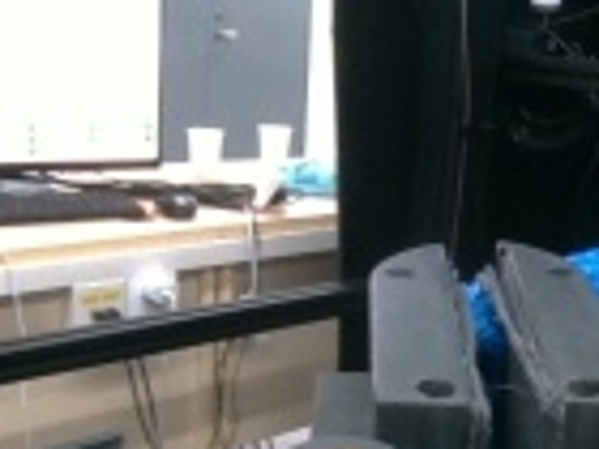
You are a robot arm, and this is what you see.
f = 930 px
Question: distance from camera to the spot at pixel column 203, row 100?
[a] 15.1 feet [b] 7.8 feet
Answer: [a] 15.1 feet

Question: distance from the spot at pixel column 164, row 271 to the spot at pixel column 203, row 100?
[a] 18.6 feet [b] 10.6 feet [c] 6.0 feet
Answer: [b] 10.6 feet

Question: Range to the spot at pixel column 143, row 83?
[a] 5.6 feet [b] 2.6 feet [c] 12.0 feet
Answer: [a] 5.6 feet

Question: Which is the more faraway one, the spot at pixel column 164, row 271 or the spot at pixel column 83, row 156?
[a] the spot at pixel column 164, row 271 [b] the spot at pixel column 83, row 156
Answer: [b] the spot at pixel column 83, row 156

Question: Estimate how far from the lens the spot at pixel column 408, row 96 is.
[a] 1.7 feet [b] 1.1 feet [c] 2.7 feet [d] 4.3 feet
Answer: [d] 4.3 feet

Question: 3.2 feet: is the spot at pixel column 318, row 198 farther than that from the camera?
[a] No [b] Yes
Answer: [b] Yes

